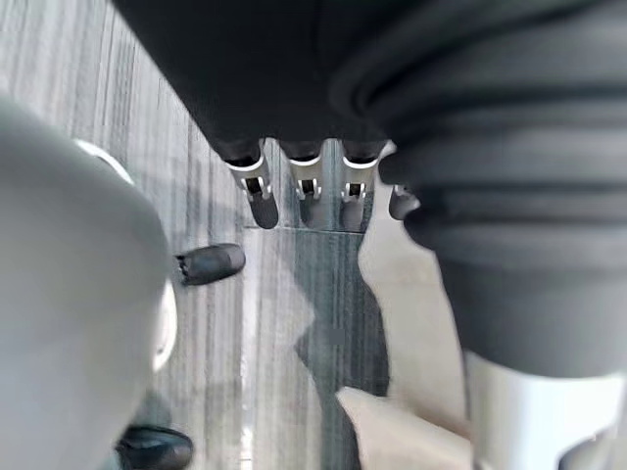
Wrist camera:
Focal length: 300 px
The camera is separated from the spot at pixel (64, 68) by 20.1 inches.
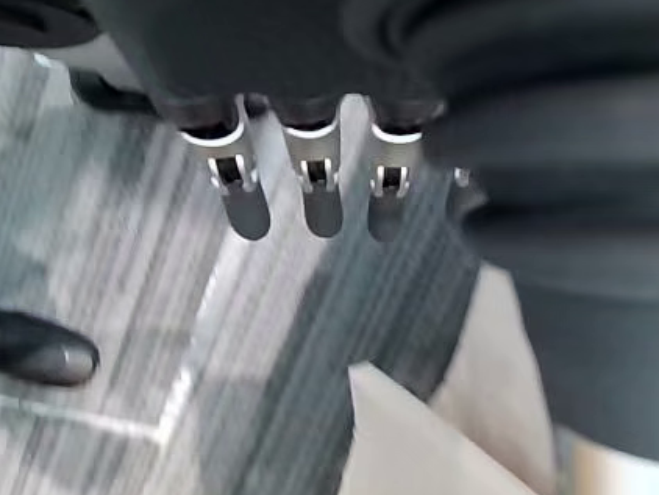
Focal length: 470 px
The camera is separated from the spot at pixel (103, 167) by 19.9 inches.
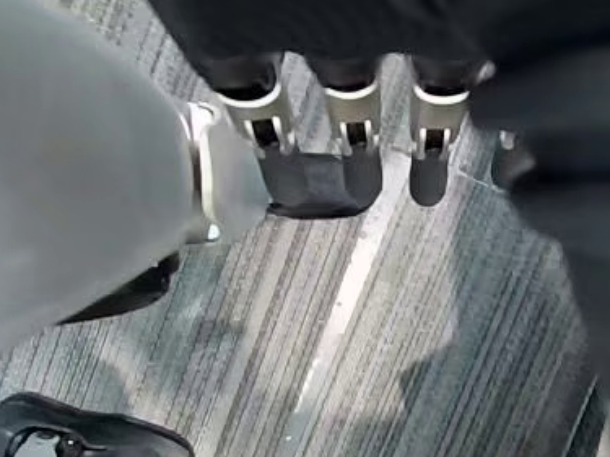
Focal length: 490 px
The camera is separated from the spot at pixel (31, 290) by 5.3 inches.
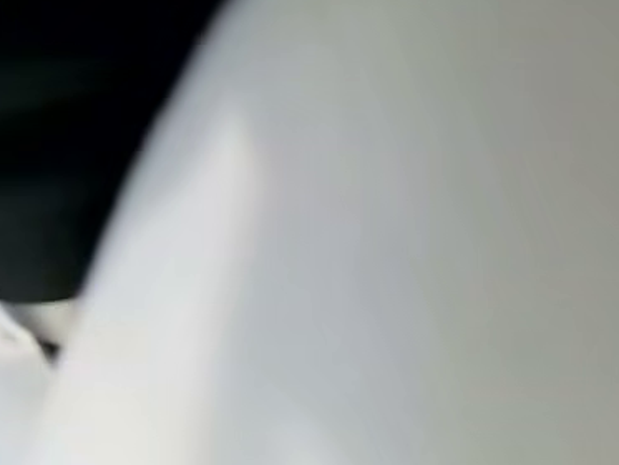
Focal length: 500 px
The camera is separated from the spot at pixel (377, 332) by 3.8 inches.
